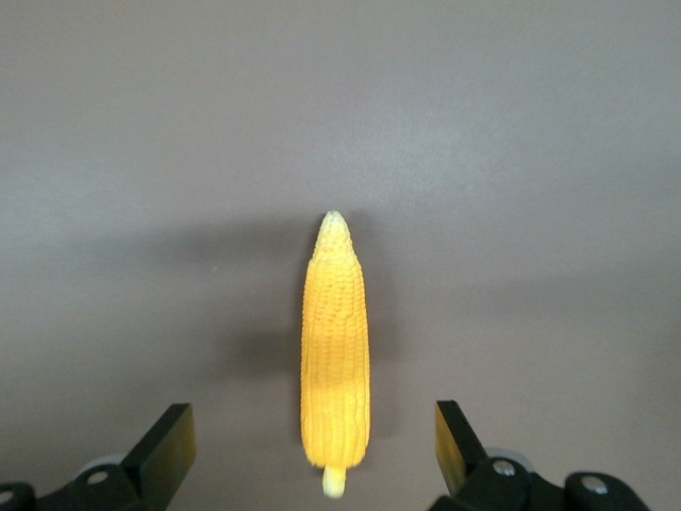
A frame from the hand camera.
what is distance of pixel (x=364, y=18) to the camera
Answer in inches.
Close to 10.7 in.
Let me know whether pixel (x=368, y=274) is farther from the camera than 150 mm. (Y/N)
Y
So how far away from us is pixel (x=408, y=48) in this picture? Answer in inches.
Maybe 10.8 in.
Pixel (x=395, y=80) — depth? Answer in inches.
Estimated at 11.0 in.
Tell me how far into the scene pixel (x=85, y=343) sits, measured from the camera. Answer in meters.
Pixel (x=85, y=343) sits about 0.306 m away.
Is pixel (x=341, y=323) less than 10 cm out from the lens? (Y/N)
N
